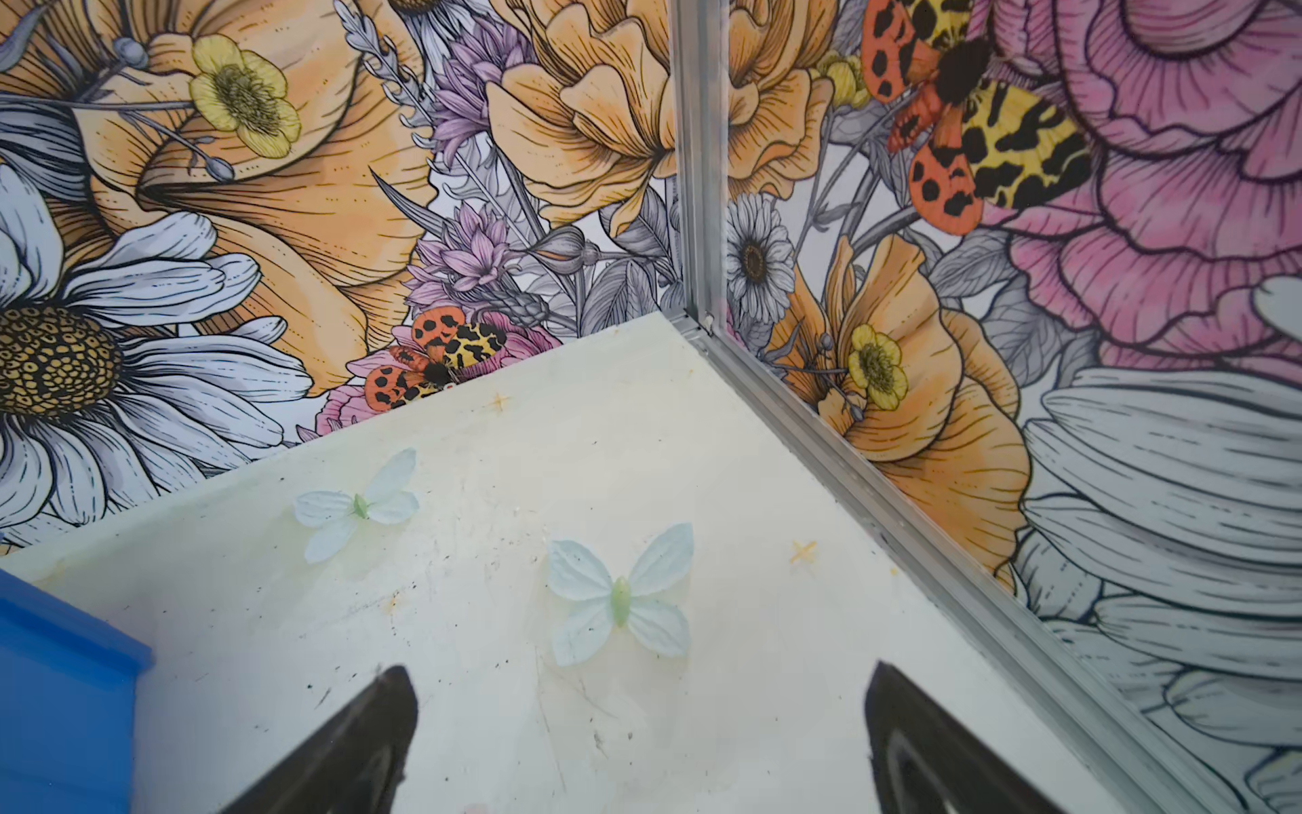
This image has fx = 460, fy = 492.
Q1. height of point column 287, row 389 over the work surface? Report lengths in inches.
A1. 1.2

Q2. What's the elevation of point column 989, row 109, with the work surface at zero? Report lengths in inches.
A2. 7.9

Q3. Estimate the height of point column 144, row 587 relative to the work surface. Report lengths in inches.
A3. 0.0

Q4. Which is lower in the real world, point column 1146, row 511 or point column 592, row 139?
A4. point column 1146, row 511

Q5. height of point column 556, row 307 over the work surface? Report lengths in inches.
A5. 0.7

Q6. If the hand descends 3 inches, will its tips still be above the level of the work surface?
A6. yep

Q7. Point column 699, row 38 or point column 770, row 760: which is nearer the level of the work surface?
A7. point column 770, row 760

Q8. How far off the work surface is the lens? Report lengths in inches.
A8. 10.9

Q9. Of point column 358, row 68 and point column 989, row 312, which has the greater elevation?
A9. point column 358, row 68

